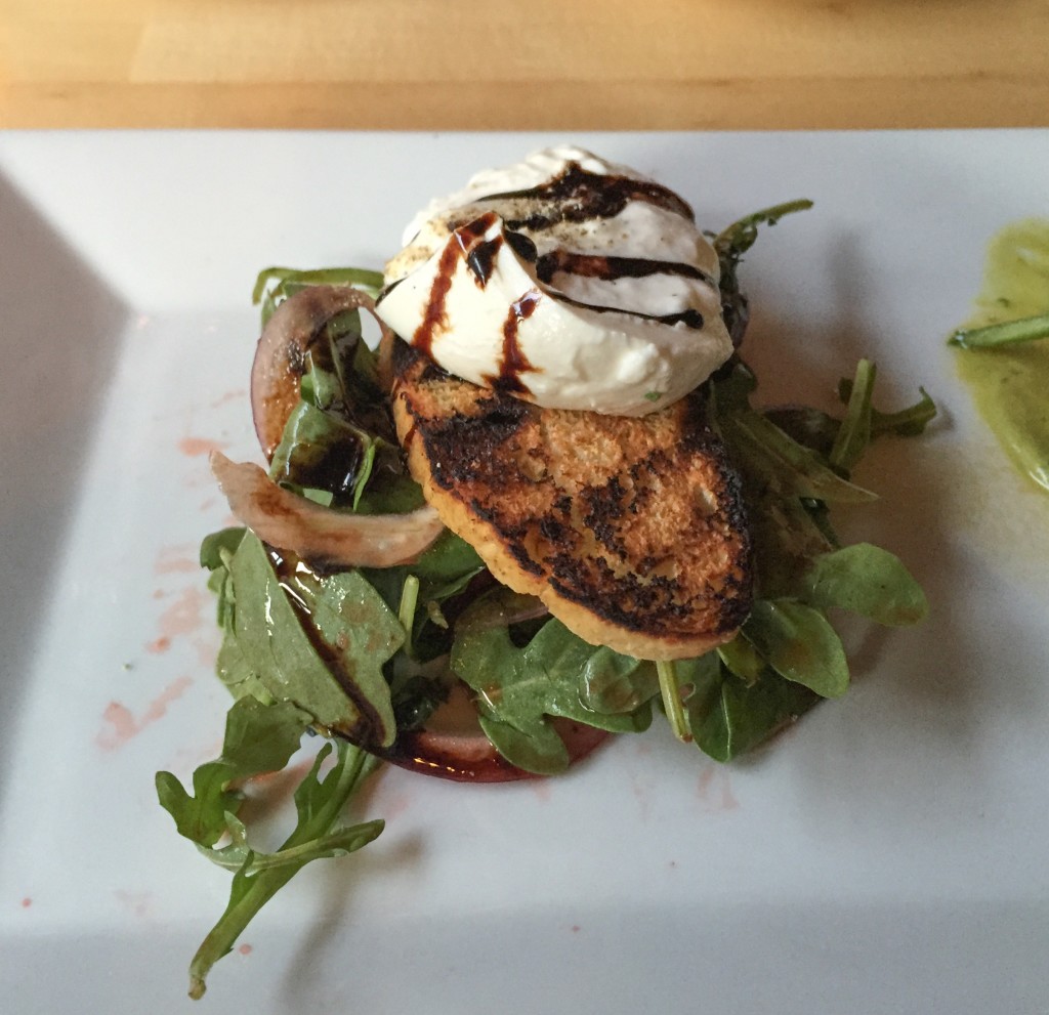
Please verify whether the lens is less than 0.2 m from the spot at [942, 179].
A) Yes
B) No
B
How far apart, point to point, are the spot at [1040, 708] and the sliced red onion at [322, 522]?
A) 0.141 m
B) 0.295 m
A
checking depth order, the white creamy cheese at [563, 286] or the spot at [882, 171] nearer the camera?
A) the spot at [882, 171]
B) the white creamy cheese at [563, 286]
B
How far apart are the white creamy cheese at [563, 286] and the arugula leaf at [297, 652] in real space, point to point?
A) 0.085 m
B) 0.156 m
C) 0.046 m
A
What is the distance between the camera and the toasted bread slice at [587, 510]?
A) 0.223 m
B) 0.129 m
A
